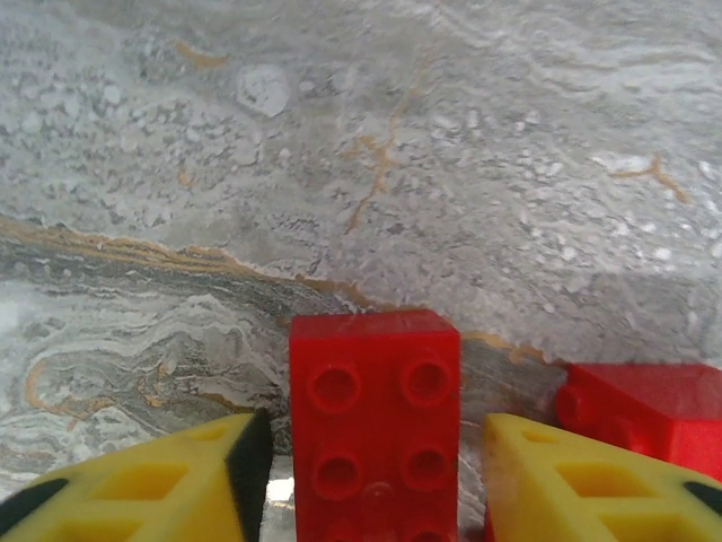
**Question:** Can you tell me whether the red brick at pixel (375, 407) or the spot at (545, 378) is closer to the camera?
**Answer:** The red brick at pixel (375, 407)

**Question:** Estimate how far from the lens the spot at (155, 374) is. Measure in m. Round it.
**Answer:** Roughly 0.09 m

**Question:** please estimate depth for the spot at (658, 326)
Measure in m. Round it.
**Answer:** Roughly 0.11 m

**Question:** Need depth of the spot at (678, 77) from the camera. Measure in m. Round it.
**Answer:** Roughly 0.10 m

